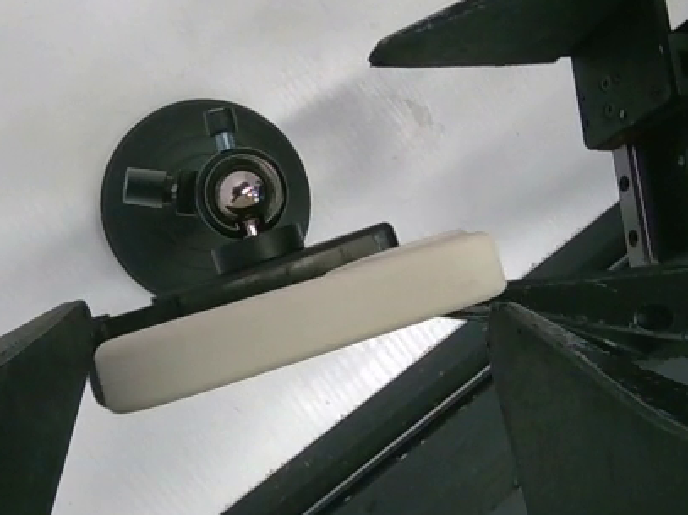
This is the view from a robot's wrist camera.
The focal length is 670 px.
Q: What's the front-to-back distance from the spot at <414, 59> to the spot at <399, 355>, relative to the camera? Answer in centimetres. Leave out the unit.
A: 14.5
Q: I'd like the distance from the camera to the spot at <181, 343>. Answer in centimetres. Leave out the unit.
A: 14.6
Q: Of the spot at <497, 431> and the spot at <36, 85>, which one is farther from the camera?
A: spot at <497, 431>
